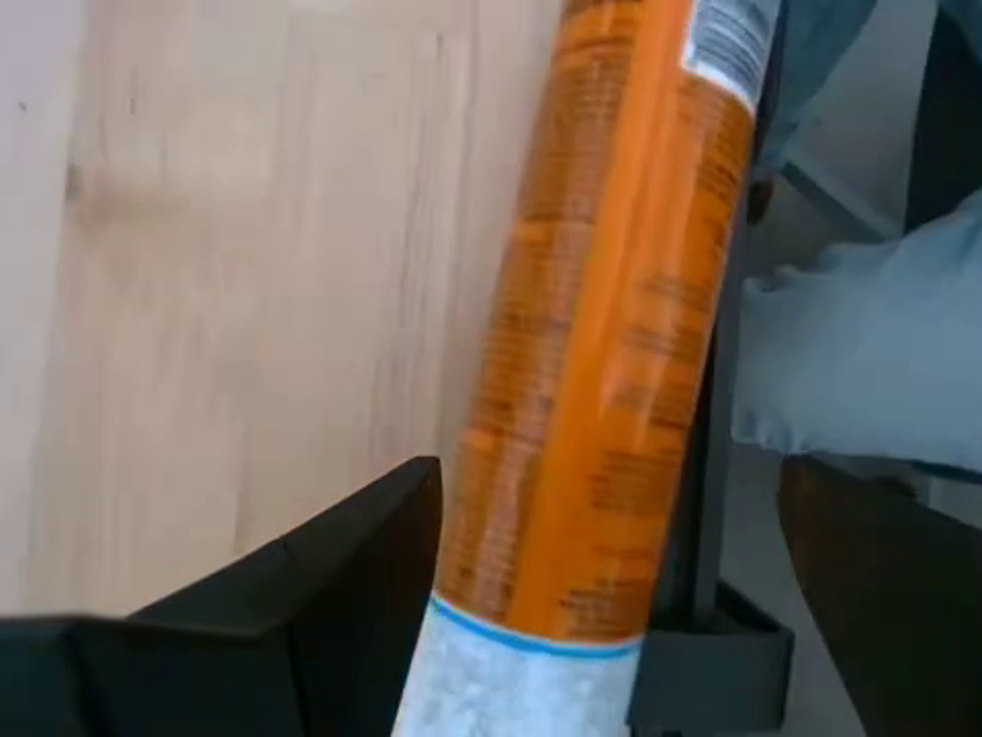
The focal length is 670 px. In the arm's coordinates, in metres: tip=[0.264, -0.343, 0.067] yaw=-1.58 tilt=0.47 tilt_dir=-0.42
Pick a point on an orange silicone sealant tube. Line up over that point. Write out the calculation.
Orange silicone sealant tube: pixel (639, 160)
Going straight down, the gripper lands at: (544, 466)
Gap right in the image ≈ 0.007 m
Gap up in the image ≈ 0.060 m
Image right, in the arm's axes = (cos(yaw), sin(yaw)) = (cos(-1.58), sin(-1.58)) = (-0.009, -1.000)
Image up, in the arm's axes = (-sin(yaw), cos(yaw)) = (1.000, -0.009)
Move = gap right × image right + gap up × image up = 0.007 × (-0.009, -1.000) + 0.060 × (1.000, -0.009) = (0.060, -0.008) m
Goal = tip + move = (0.264, -0.343) + (0.060, -0.008) = (0.324, -0.351) m
Length of the move = √(0.060² + (-0.008)²) = 0.061 m
Already lined up (within 0.02 m)? 0.061 ≥ 0.02, so no
